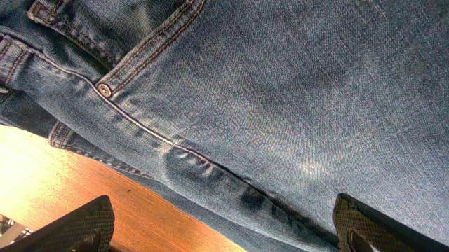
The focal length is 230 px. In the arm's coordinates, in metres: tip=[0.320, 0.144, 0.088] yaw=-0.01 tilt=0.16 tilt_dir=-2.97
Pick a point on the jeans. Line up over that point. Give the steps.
Jeans: at (281, 91)
Spot straight below the gripper: (237, 141)
Offset right in the image ≈ 0.022 m
Offset up in the image ≈ 0.035 m
Image right, in the arm's axes = (cos(yaw), sin(yaw)) = (cos(-0.01), sin(-0.01)) = (1.000, -0.010)
Image up, in the arm's axes = (-sin(yaw), cos(yaw)) = (0.010, 1.000)
Move = offset right * image right + offset up * image up = 0.022 * (1.000, -0.010) + 0.035 * (0.010, 1.000) = (0.022, 0.035) m
New position = tip + move = (0.320, 0.144) + (0.022, 0.035) = (0.342, 0.179) m
Length of the move = sqrt(0.022^2 + 0.035^2) = 0.041 m
Lined up before the move (within 0.02 m)? 0.041 >= 0.02, so no
